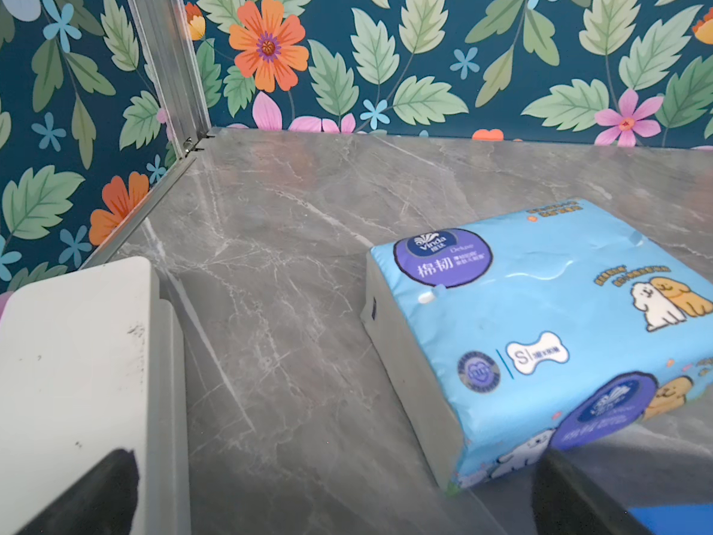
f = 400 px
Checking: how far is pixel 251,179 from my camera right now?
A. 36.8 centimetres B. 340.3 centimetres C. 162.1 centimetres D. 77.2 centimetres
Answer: A
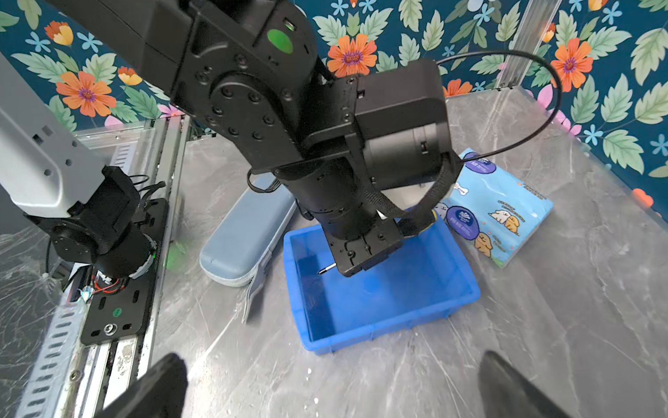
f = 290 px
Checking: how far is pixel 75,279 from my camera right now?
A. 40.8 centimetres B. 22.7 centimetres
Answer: A
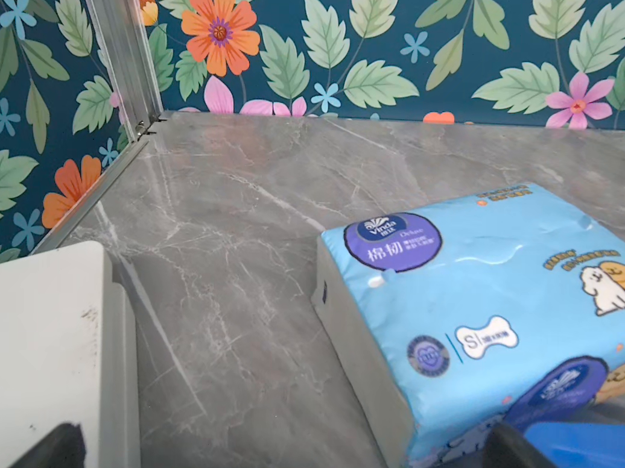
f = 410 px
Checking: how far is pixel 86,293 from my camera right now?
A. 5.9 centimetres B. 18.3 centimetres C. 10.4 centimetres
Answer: B
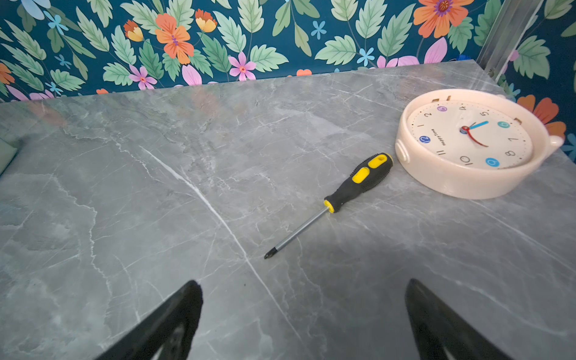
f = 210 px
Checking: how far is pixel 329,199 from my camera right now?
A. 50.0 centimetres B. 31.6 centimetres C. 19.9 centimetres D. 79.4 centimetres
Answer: C
